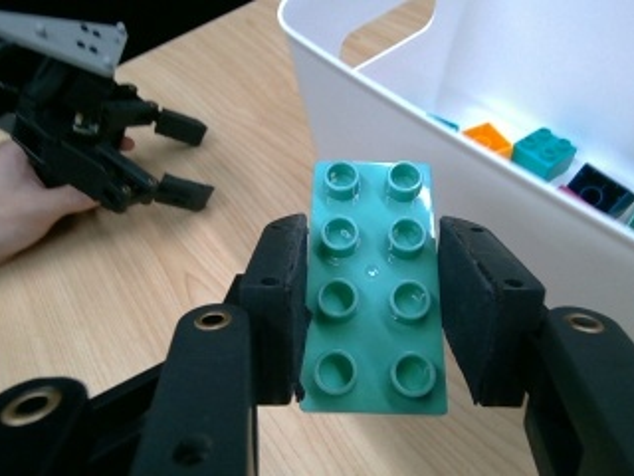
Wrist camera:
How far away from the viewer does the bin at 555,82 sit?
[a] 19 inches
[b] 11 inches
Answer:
b
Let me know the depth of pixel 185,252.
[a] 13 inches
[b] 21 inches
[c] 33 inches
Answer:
a
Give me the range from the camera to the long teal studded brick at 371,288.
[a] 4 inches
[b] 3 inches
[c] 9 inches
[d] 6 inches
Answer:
a
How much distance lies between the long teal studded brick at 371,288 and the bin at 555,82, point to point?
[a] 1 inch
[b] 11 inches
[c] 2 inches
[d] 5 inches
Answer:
b
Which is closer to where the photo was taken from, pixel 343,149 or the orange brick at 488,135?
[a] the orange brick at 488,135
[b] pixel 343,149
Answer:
b
